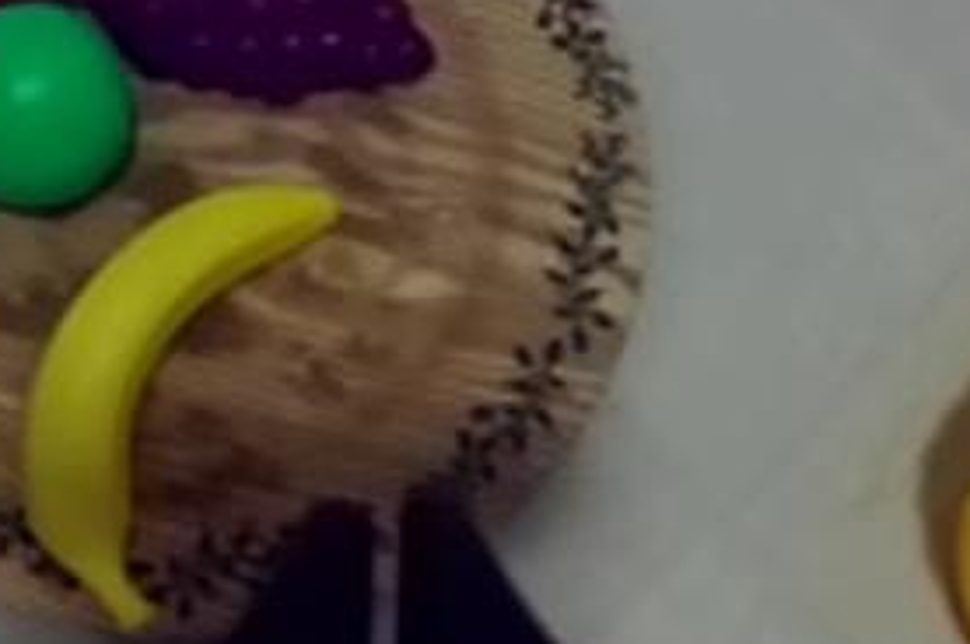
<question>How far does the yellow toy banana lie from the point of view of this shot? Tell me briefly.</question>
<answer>Depth: 38.0 cm.</answer>
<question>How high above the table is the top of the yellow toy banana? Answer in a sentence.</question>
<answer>Its top is 4.4 cm up.</answer>
